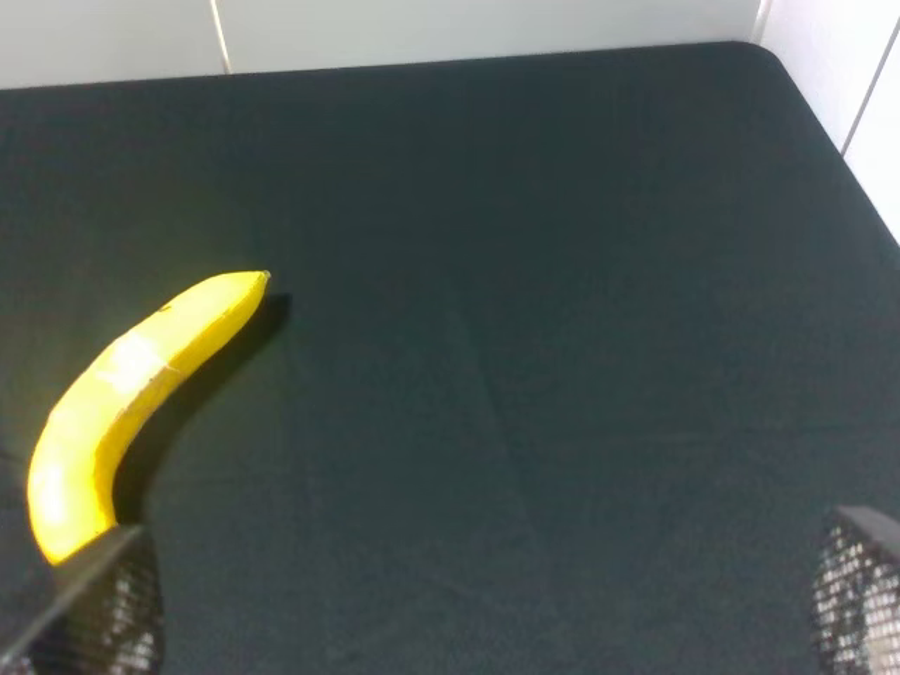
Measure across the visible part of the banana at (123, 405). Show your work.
Physical size ~ 15.7 cm
Edge pixels: (35, 540), (207, 278)
Size in the image = sqrt((207 - 35)**2 + (540 - 278)**2) = 313 px
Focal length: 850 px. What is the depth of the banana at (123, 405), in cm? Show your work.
Distance = focal length * physical size / size in the image = 850 * 15.7 / 313 = 42.6 cm
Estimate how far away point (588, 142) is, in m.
0.60
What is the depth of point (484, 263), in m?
0.52
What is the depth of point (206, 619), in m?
0.37
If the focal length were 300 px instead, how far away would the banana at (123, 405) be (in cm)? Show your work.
Distance = focal length * physical size / size in the image = 300 * 15.7 / 313 = 15.0 cm
